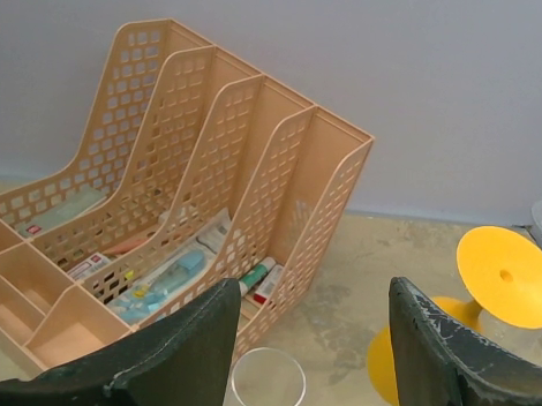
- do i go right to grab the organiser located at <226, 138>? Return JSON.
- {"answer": false}
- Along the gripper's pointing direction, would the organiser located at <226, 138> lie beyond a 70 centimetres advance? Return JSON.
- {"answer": false}
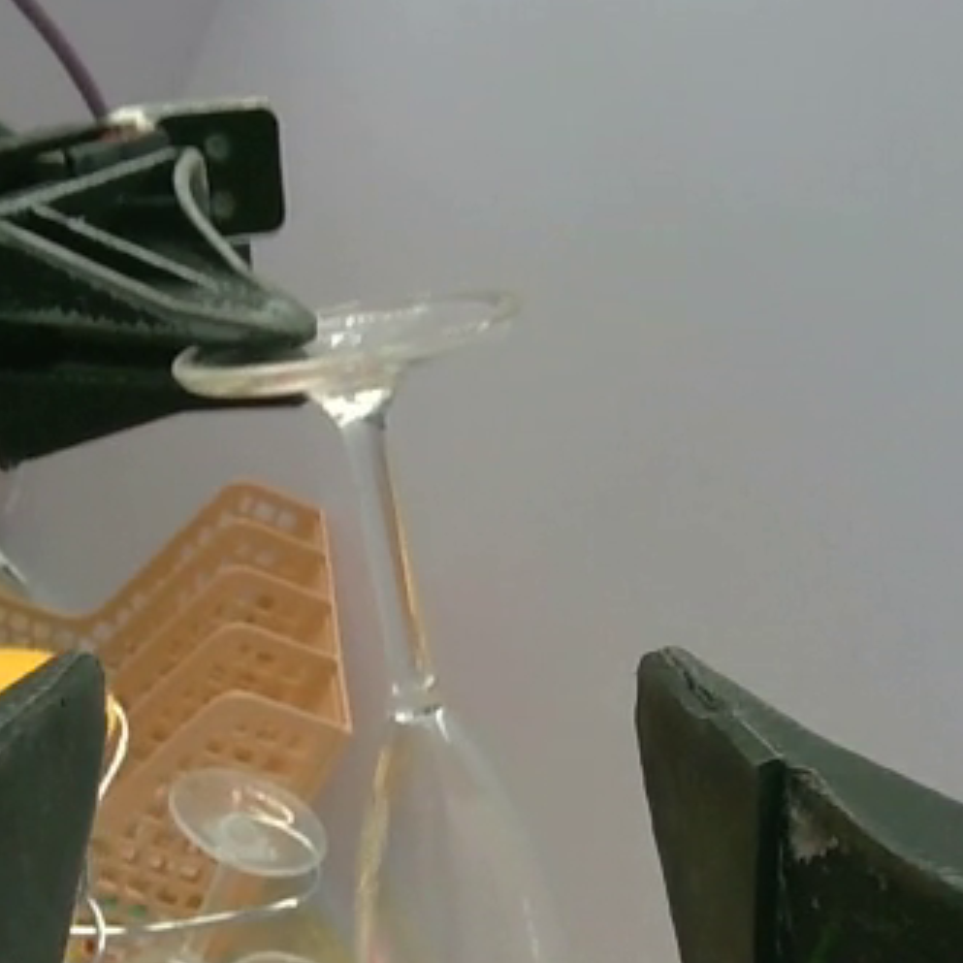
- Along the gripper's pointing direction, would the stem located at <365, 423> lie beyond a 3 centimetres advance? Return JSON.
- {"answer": true}
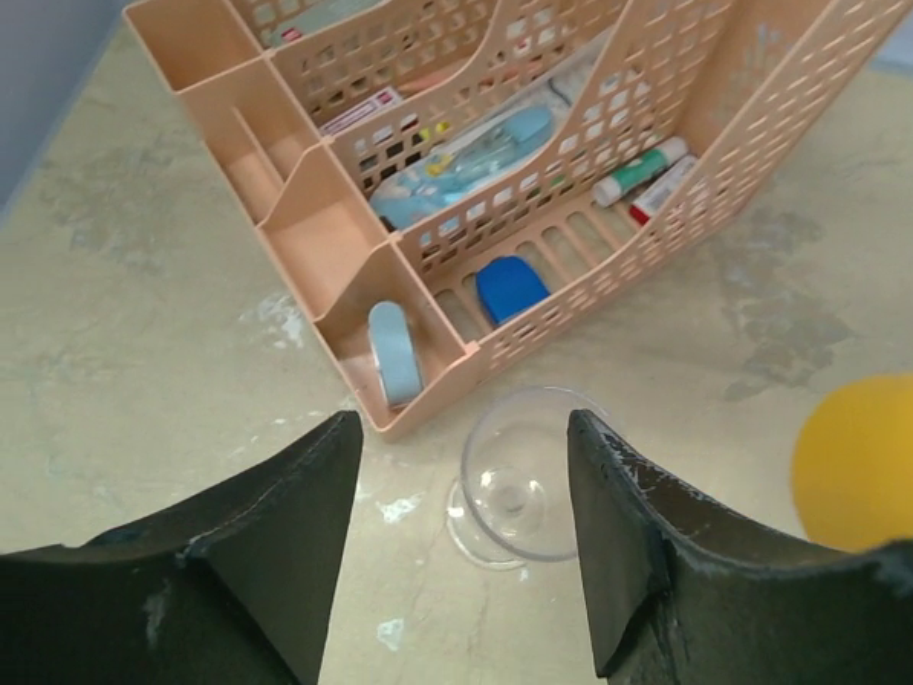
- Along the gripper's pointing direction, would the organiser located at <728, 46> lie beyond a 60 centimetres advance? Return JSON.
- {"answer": false}
